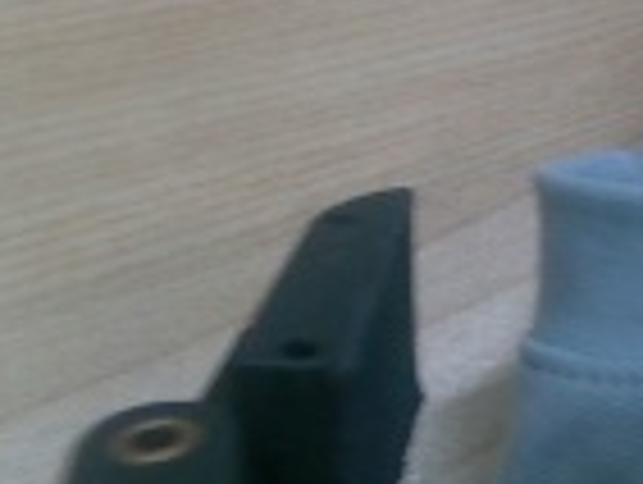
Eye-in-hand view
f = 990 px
The point at [88, 107]: less than 10 inches from camera? yep
Would the point at [595, 93] be farther from the viewpoint than the point at [271, 372]? yep
What's the range from the camera to the point at [421, 235]? Say it as you would aloud. six inches
Distance of the point at [517, 189] relative to the point at [184, 43]? Say it as you would aloud. two inches
What distance is the point at [184, 43] from the camera at? Say it as you would aloud. six inches
